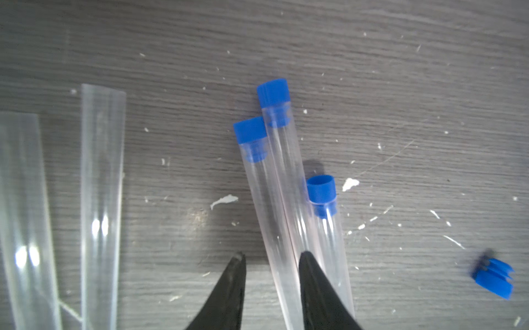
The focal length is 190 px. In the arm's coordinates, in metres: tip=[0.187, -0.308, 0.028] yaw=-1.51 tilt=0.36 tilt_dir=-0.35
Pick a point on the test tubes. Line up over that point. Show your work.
Test tubes: pixel (272, 228)
Going straight down, the gripper lands at: (262, 244)
Gap right in the image: about 0.005 m
Gap up in the image: about 0.011 m
Image right, in the arm's axes = (cos(yaw), sin(yaw)) = (cos(-1.51), sin(-1.51)) = (0.061, -0.998)
Image up, in the arm's axes = (-sin(yaw), cos(yaw)) = (0.998, 0.061)
Move = gap right * image right + gap up * image up = 0.005 * (0.061, -0.998) + 0.011 * (0.998, 0.061) = (0.011, -0.004) m
New position = tip + move = (0.187, -0.308) + (0.011, -0.004) = (0.198, -0.312) m
Length of the move = sqrt(0.011^2 + (-0.004)^2) = 0.012 m
Lined up before moving (within 0.02 m)? 0.012 < 0.02, so yes
